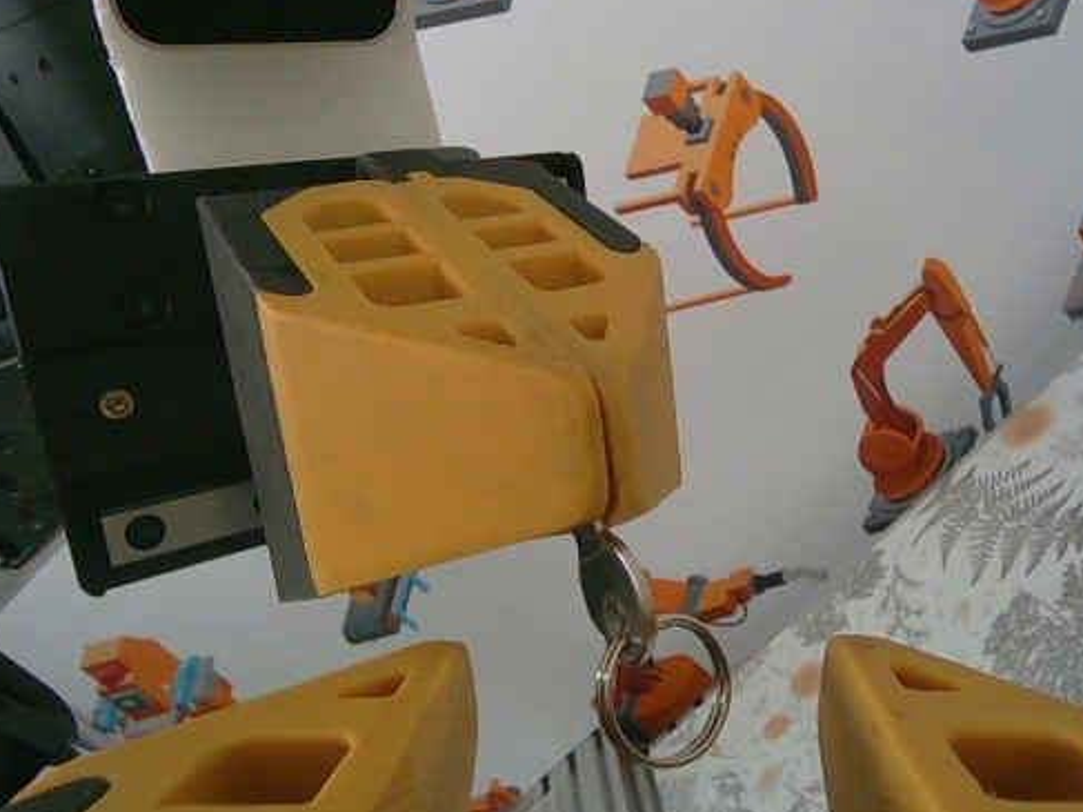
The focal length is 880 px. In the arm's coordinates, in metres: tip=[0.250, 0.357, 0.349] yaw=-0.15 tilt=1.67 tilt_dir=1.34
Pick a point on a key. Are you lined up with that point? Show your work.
Key: at (612, 577)
Going straight down, the gripper lands at: (648, 682)
Error right in the picture ≈ 0.003 m
Error up in the picture ≈ 0.006 m
Picture right, in the arm's axes = (cos(yaw), sin(yaw)) = (cos(-0.15), sin(-0.15)) = (0.989, -0.149)
Picture up, in the arm's axes = (-sin(yaw), cos(yaw)) = (0.149, 0.989)
Move = error right * picture right + error up * picture up = 0.003 * (0.989, -0.149) + 0.006 * (0.149, 0.989) = (0.004, 0.005) m
New position = tip + move = (0.250, 0.357) + (0.004, 0.005) = (0.254, 0.362) m
Distance to move = sqrt(0.004^2 + 0.005^2) = 0.006 m
Lined up (within 0.02 m)? 0.006 < 0.02, so yes
